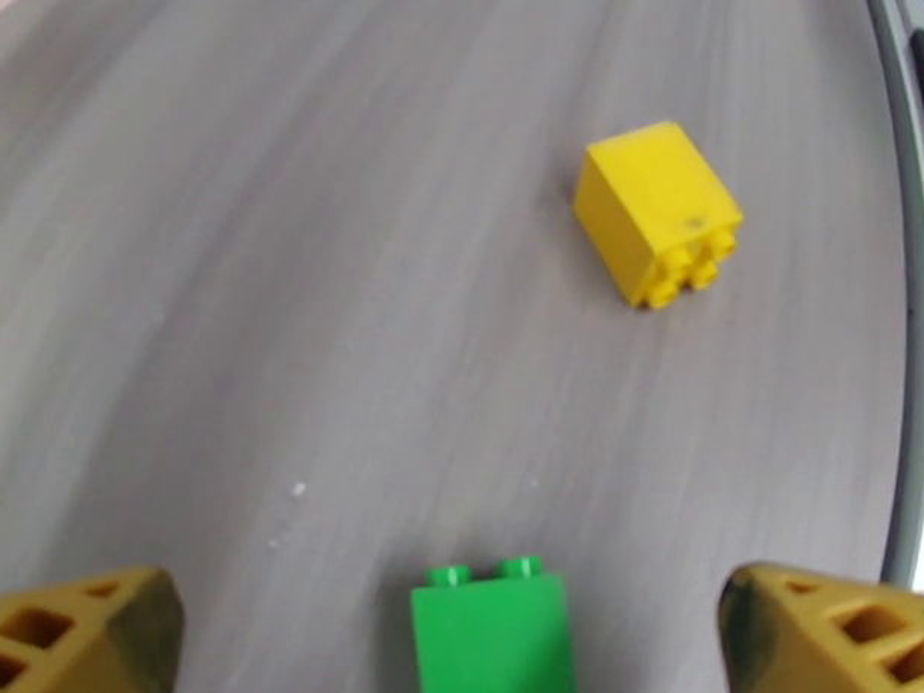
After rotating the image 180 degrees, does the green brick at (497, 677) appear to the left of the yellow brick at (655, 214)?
No.
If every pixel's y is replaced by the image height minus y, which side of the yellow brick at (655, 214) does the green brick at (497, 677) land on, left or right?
Left.
